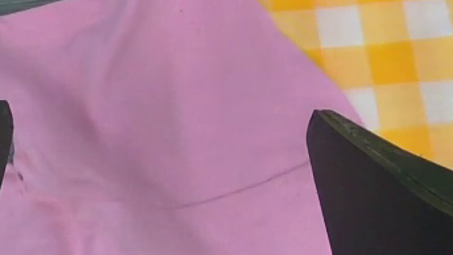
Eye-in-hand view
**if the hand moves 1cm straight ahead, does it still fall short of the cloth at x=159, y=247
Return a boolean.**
true

